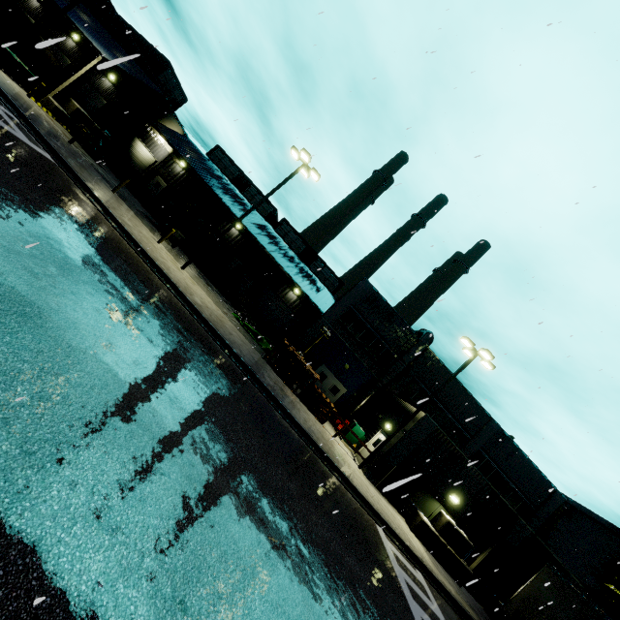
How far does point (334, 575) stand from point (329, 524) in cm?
195

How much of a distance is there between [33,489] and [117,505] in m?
0.91

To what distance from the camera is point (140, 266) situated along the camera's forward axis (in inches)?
478

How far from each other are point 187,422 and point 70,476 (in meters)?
2.92

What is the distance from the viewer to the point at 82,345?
524 centimetres

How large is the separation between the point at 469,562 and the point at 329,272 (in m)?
28.0

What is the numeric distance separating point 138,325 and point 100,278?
5.31ft

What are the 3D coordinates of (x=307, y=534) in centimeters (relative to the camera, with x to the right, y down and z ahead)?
(-5, 502, 694)

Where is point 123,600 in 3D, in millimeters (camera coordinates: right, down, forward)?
(-1721, 2678, 2861)

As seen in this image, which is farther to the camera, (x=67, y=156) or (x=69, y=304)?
(x=67, y=156)

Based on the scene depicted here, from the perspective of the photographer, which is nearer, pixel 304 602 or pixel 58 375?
pixel 58 375

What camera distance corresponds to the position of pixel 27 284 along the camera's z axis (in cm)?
523

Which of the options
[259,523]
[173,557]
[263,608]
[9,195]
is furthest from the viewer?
[9,195]

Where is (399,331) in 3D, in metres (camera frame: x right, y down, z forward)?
(7.66, 1.86, 26.50)

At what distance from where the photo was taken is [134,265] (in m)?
11.4

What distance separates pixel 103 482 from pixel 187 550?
4.45 feet

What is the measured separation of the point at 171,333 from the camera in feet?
30.7

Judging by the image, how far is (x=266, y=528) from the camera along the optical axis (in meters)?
5.75

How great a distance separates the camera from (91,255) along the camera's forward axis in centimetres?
867

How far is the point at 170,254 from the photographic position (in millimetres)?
20172

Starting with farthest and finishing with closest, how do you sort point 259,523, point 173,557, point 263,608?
point 259,523 > point 263,608 > point 173,557

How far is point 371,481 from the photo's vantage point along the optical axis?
17.5 meters

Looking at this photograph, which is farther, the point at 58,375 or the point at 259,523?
the point at 259,523
